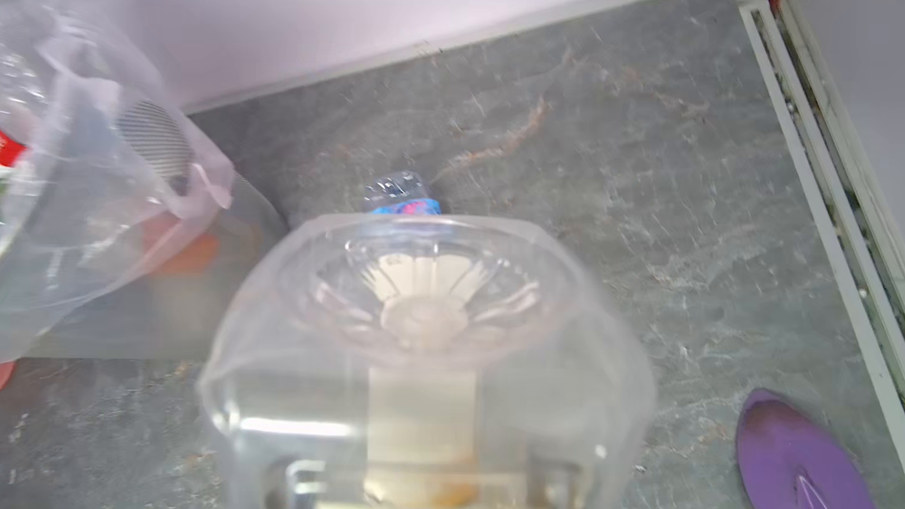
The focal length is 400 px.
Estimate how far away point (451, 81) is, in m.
0.514
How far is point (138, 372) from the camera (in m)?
0.514
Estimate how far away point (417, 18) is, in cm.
51.5
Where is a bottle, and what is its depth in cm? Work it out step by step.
Pixel: (397, 191)
Edge pixels: (364, 192), (429, 192)
Apparent span = 429 - 364 = 65 px
True span ≈ 7.2 cm
Distance from the camera = focal length * true span / apparent span = 400 * 7.2 / 65 = 44.3 cm
